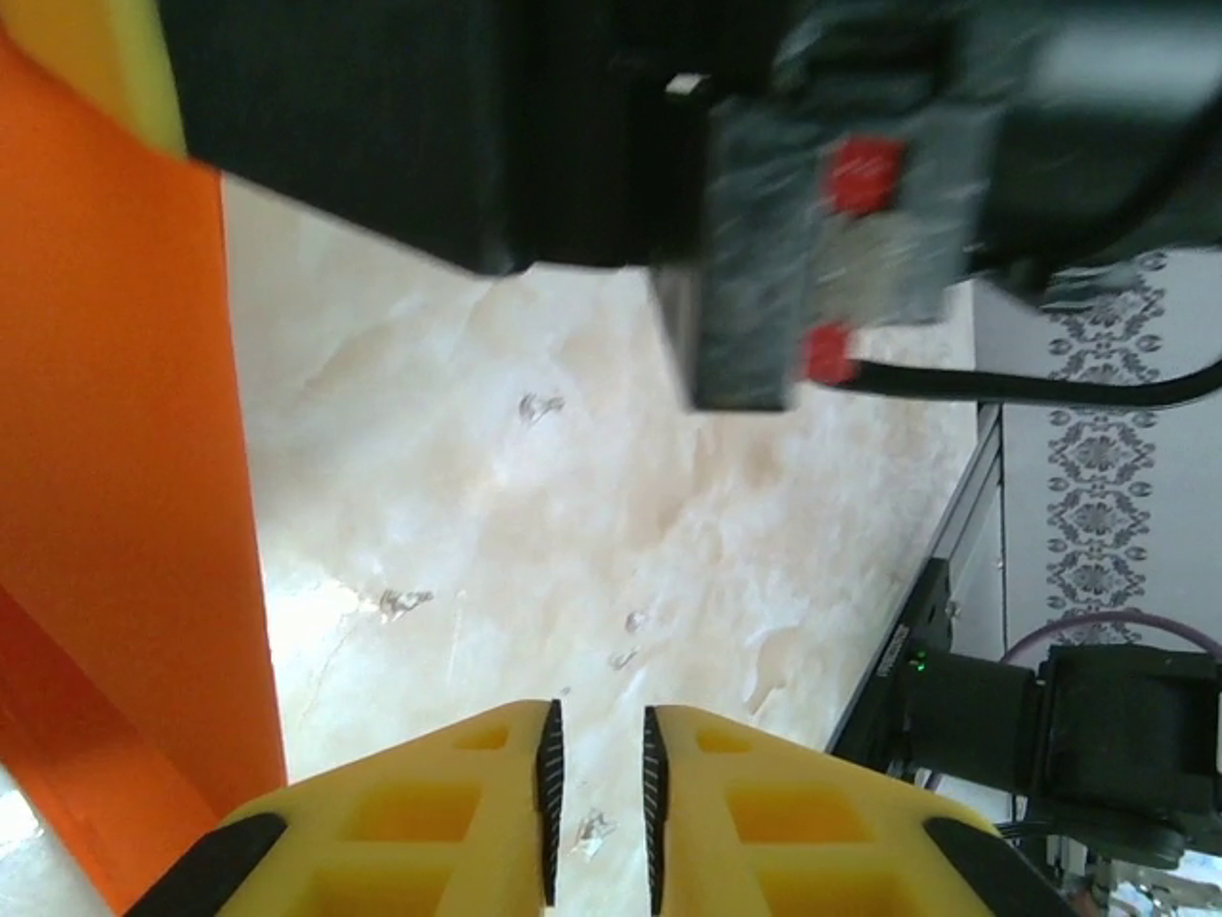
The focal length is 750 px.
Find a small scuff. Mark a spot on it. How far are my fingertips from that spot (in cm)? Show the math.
Where the fingertips would meet: at (604, 739), depth ≈ 9.4 cm
Small scuff: at (596, 826), depth ≈ 19.9 cm
Ahead = object depth - fingertip depth = 19.9 - 9.4 = 10.5 cm
Right of the fingertips ≈ -0.1 cm
Down from the fingertips ≈ 6.2 cm
Distance = √(ahead² + right² + down²) = √(10.5² + (-0.1)² + 6.2²) = 12.2 cm
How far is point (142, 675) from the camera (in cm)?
10.7
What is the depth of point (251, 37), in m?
0.069
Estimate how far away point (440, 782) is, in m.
0.071
